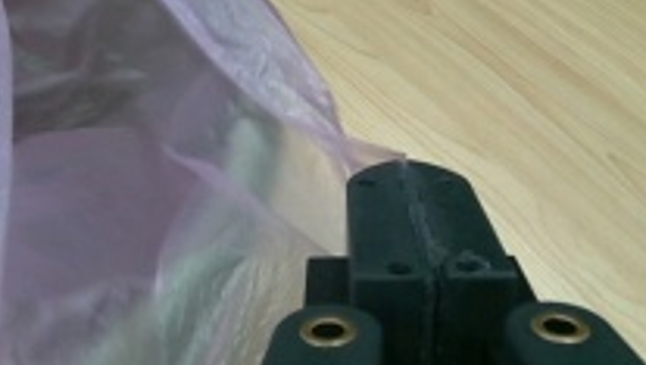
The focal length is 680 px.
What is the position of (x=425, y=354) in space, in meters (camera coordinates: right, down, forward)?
(0.012, 0.021, 0.082)

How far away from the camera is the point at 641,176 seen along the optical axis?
1.260 feet

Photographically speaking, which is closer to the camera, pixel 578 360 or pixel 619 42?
pixel 578 360

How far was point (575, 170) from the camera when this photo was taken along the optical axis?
39.0cm

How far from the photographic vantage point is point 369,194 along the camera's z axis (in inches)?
4.46

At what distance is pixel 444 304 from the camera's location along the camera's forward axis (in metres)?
0.080

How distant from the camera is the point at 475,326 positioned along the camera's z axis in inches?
3.17

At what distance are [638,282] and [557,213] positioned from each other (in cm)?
5.5

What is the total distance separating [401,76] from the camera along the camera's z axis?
44.9 cm

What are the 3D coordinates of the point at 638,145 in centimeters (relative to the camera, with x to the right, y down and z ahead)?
(19.0, -2.3, 40.0)

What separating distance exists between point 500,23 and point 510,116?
9.8cm

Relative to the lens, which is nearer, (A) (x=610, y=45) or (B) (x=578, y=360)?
(B) (x=578, y=360)

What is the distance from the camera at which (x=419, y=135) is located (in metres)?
0.412

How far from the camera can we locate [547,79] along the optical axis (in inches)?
17.42

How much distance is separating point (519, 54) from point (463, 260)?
406 millimetres

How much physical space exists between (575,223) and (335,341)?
0.324m

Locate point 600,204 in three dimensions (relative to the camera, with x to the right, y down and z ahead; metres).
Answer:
(0.154, 0.012, 0.372)

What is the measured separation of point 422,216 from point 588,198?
1.008 ft

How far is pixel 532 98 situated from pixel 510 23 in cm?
8.0

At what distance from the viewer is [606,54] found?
0.457m
